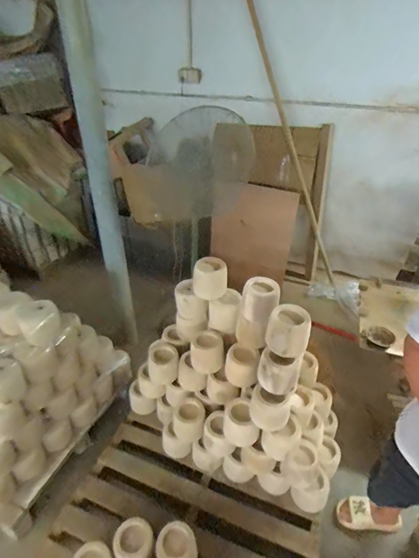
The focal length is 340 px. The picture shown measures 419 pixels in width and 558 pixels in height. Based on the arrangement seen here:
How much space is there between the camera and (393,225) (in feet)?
7.811

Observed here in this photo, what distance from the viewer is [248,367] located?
129.4 cm

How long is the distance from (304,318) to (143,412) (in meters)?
0.893

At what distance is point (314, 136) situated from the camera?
2135mm

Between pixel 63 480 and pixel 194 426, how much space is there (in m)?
0.591

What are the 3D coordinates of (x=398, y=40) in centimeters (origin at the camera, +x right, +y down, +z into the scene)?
(100.3, -126.5, 181.0)

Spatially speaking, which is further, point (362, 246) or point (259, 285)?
point (362, 246)

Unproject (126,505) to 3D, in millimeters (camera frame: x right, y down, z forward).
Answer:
(-322, 881, 1327)

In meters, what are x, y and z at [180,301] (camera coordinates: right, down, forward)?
(-0.120, 0.093, 1.414)

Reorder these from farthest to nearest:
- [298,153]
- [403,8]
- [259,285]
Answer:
[298,153], [403,8], [259,285]

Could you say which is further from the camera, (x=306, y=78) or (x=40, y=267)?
(x=40, y=267)

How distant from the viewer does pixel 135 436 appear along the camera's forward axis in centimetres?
146.8

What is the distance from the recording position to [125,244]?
2.546 m

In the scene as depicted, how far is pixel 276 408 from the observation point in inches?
43.33

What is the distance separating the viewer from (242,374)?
4.274ft

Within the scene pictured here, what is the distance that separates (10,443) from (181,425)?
0.609 metres

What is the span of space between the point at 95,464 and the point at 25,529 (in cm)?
30.1

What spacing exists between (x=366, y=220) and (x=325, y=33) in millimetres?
1213

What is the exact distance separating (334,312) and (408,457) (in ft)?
5.078

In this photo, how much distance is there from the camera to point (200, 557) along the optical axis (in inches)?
46.77

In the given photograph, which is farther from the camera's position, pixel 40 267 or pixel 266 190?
pixel 40 267

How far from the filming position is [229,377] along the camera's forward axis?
131.7 cm

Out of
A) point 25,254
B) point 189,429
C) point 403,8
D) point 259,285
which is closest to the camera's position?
point 259,285
